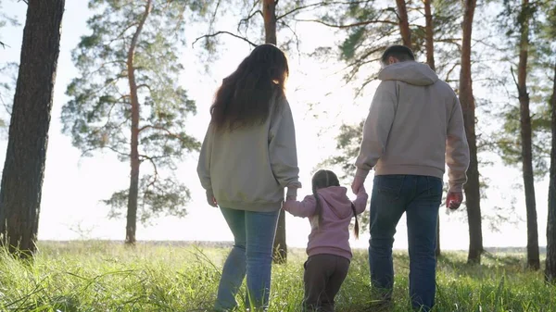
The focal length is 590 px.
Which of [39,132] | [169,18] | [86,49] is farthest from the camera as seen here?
[86,49]

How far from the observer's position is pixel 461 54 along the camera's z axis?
44.6ft

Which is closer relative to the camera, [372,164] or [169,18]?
[372,164]

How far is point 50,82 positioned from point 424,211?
4.88 meters

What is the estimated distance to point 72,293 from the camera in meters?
3.52

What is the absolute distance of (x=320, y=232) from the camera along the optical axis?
4.22m

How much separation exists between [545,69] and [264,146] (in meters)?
14.5

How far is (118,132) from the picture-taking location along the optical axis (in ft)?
59.8

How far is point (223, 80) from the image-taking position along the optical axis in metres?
4.09

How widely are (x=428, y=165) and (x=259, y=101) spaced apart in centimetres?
132

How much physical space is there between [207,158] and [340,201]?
3.30ft

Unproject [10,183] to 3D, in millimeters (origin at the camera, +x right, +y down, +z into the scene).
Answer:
(-3122, 325, 6902)

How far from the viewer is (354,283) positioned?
493cm

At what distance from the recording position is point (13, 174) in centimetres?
689

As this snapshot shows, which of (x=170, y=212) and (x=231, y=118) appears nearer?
(x=231, y=118)

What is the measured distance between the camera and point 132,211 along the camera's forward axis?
17250 millimetres

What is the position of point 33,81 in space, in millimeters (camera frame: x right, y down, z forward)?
(-2859, -868, 6922)

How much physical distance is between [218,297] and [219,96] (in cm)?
136

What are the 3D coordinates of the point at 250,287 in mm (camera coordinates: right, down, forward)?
(-174, 839, 3768)

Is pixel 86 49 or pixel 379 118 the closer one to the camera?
pixel 379 118

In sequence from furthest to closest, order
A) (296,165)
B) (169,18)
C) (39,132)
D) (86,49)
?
(86,49) > (169,18) > (39,132) > (296,165)

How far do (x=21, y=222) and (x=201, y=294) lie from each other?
3574 millimetres

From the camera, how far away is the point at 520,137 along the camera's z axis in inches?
650
